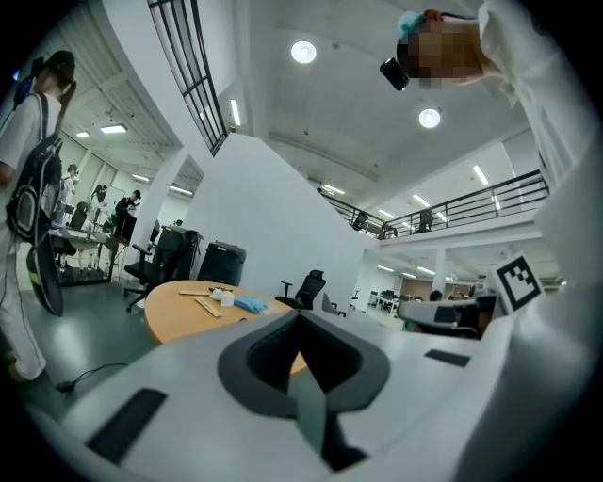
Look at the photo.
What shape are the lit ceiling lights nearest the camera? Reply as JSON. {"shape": "round"}
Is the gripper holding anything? No, the gripper doesn't appear to be holding anything.
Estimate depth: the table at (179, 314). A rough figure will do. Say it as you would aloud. forty-five centimetres
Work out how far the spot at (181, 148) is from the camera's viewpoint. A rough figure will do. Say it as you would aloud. one hundred sixty-three centimetres
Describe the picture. A fisheye view past a dark gripper shows a large white-walled indoor space with a wooden table, black office chairs, several people and an upper level with railings.
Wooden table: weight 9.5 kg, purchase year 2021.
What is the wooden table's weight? The wooden table's weight is 9.5 kg.
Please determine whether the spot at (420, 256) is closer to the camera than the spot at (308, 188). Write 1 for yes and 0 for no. 0
